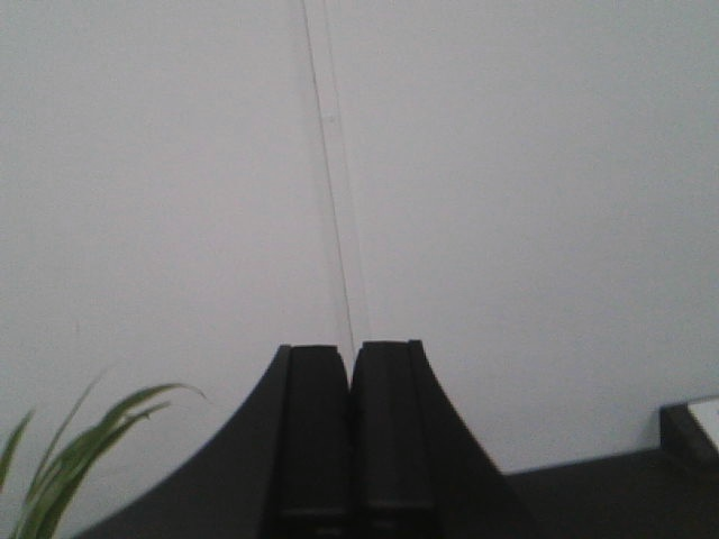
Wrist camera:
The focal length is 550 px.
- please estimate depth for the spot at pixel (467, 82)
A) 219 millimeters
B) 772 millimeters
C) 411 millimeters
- B)
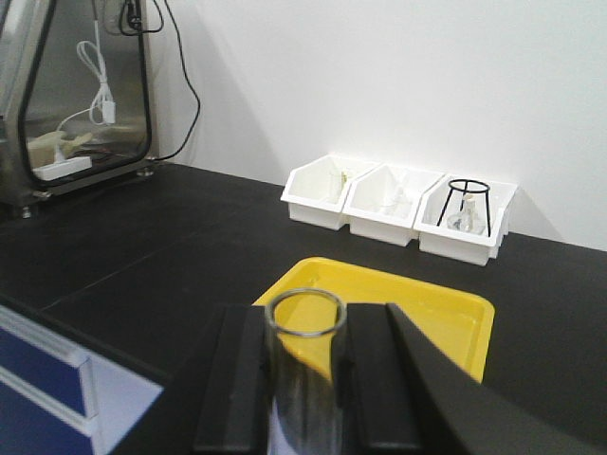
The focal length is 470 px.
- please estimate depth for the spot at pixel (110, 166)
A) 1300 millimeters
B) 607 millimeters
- A)
